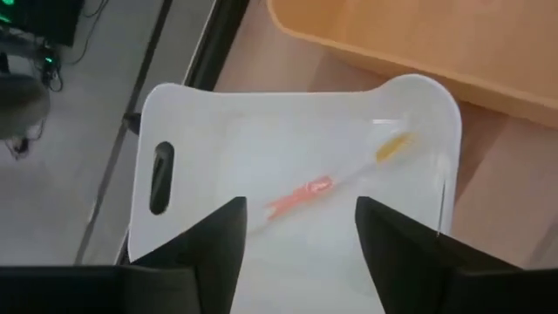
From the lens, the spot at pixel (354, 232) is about 8.0 in away.
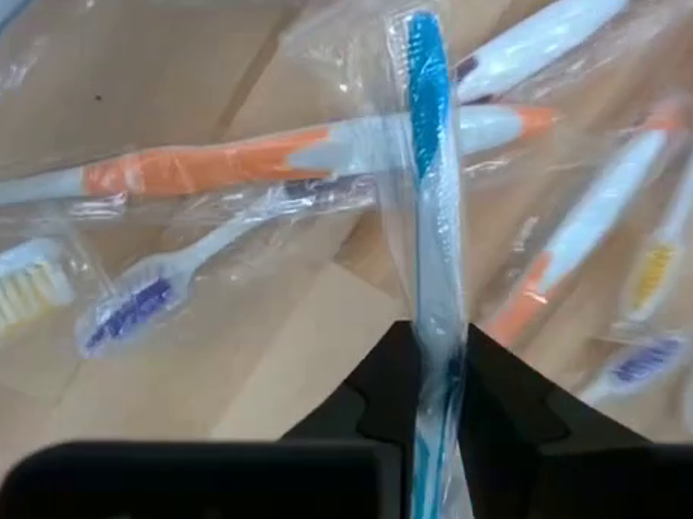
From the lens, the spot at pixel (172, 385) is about 6.0 in away.
